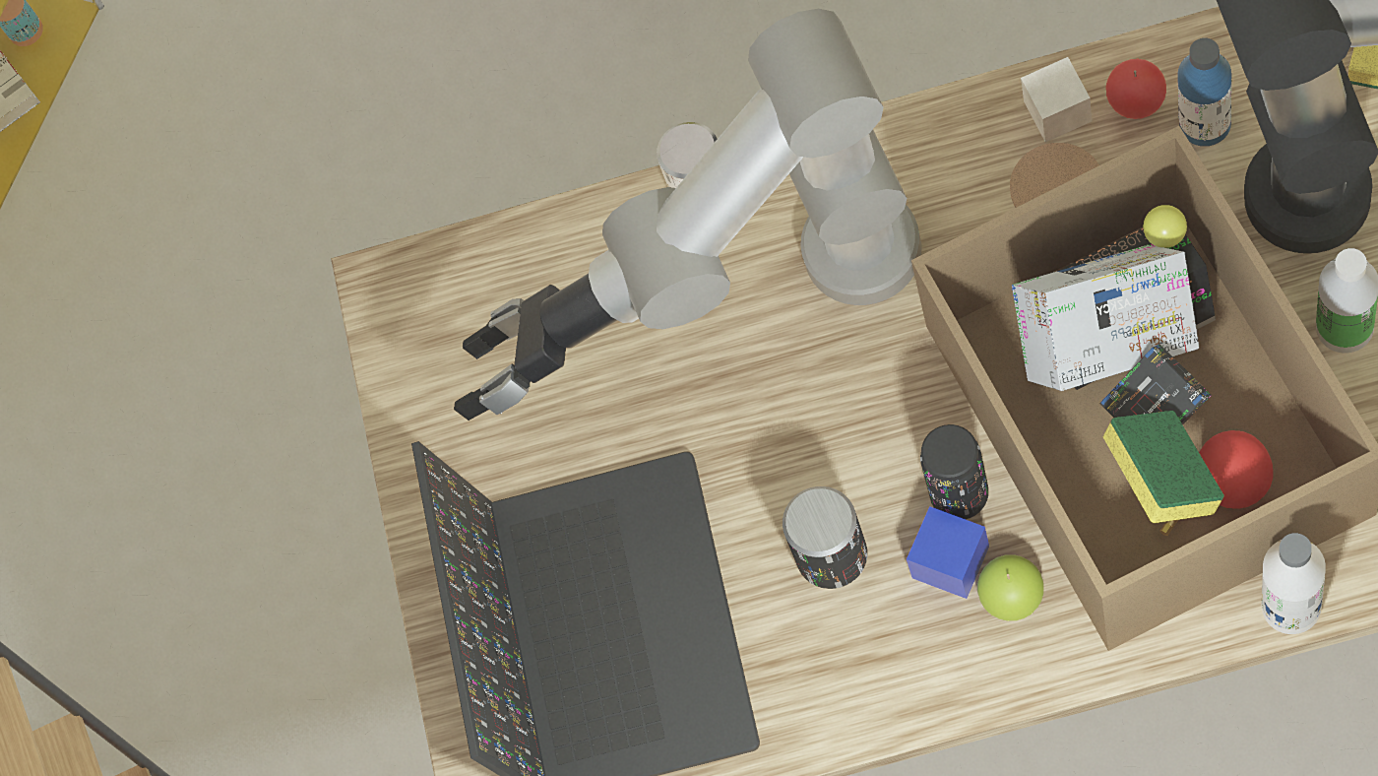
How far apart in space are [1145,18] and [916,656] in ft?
5.02

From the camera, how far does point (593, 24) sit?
4.39 m

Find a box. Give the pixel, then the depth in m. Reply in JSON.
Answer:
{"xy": [1157, 388], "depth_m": 2.930}

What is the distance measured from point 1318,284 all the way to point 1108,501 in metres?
0.32

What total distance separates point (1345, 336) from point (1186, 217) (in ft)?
0.71

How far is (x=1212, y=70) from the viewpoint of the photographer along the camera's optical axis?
119.63 inches

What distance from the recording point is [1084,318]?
291.3cm

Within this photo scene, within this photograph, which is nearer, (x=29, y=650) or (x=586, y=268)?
(x=586, y=268)

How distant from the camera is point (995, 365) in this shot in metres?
3.11

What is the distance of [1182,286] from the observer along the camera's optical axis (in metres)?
2.95

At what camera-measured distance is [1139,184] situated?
119.84 inches

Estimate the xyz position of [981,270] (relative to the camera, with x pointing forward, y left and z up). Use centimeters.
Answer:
(305.3, -29.8, 12.0)

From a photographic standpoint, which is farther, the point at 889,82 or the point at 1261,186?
the point at 889,82

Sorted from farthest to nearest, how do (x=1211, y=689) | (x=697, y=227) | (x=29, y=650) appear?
(x=29, y=650) > (x=1211, y=689) > (x=697, y=227)

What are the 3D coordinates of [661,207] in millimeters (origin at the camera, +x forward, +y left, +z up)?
(2915, 26, 176)

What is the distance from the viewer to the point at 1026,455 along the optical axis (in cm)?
288.7

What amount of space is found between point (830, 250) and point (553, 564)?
0.43 meters

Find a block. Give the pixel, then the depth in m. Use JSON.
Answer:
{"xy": [1056, 99], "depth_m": 3.152}

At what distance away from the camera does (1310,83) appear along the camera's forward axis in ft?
9.18
